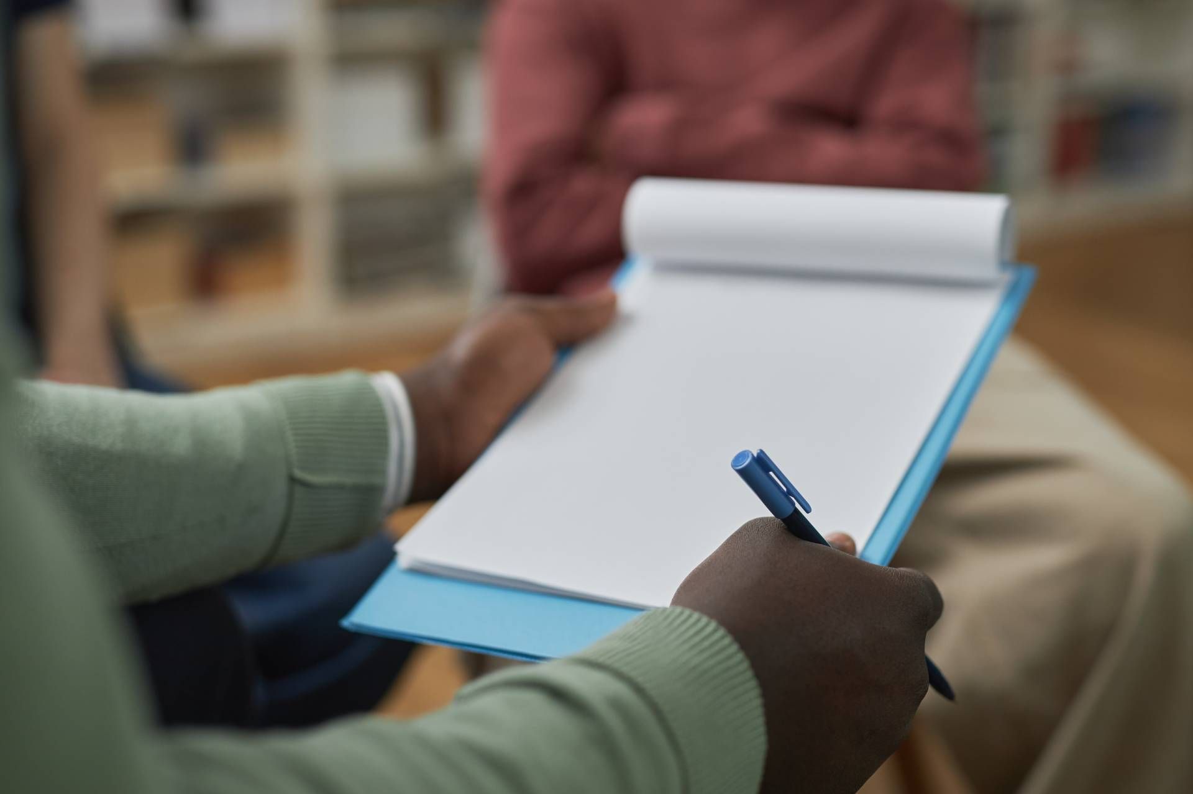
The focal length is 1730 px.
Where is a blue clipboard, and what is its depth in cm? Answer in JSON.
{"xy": [589, 618], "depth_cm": 69.6}
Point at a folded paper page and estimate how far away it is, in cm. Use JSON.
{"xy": [819, 229], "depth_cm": 89.7}
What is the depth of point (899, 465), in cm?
74.0
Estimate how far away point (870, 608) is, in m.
0.63
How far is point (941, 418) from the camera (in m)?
0.77
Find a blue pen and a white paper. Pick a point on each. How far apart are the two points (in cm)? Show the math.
Blue pen: pixel (797, 521), depth ≈ 64.4 cm
White paper: pixel (690, 418), depth ≈ 79.9 cm
Offset in the image plane ≈ 4.9 cm
Depth offset = 79.9 − 64.4 = 15.5 cm
Distance = √(offset in the image plane² + depth offset²) = √(4.9² + 15.5²) = 16.3 cm
